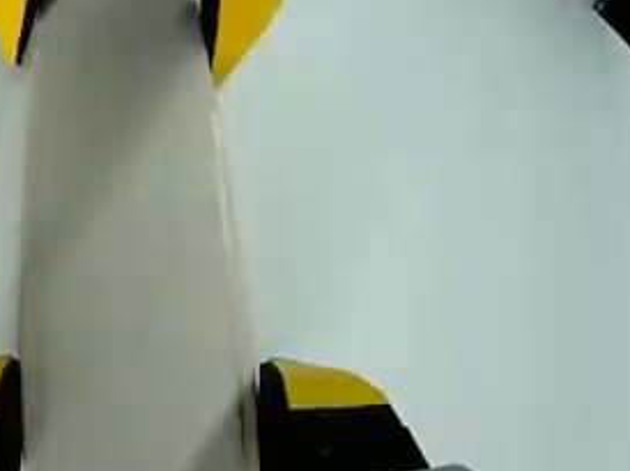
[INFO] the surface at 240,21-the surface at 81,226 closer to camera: the surface at 81,226
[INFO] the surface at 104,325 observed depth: 0.107m
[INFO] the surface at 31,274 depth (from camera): 0.103m
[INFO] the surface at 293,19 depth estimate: 0.213m
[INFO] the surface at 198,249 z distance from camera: 0.122m
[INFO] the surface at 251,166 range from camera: 0.178m
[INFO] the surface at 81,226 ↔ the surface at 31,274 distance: 0.018m
